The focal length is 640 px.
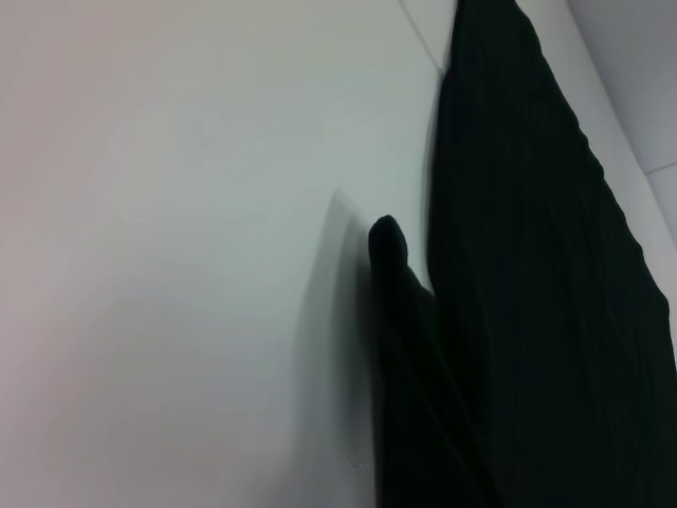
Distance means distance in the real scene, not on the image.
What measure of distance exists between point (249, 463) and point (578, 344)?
33.8cm

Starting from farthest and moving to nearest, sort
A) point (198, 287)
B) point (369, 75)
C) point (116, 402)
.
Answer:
point (369, 75)
point (198, 287)
point (116, 402)

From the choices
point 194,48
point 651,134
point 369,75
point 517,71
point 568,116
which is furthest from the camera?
point 651,134

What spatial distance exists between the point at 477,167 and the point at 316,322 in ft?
0.681

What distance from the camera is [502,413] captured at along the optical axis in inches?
12.23

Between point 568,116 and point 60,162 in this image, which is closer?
point 60,162

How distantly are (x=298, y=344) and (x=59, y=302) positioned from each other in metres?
0.081

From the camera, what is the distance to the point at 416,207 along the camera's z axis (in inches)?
12.03

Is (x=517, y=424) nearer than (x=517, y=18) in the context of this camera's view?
Yes

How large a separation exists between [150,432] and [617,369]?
0.462 m

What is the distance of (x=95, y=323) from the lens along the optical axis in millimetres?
146

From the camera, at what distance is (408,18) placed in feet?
1.217

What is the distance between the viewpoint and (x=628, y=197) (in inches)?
33.09

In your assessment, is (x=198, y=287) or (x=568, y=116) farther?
(x=568, y=116)

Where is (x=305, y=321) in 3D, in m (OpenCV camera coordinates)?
(-0.008, 0.021, 0.209)

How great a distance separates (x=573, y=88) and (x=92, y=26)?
682 mm

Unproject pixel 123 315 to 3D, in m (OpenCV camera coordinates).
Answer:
(-0.049, 0.014, 0.153)

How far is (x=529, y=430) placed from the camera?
33.3cm

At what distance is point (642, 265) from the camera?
73.4 centimetres

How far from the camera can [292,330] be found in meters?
0.202

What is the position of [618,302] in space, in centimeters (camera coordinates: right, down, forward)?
(26.1, 4.0, 59.2)

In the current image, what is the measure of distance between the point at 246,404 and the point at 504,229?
25.8cm

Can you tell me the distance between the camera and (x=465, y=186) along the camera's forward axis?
0.360 meters
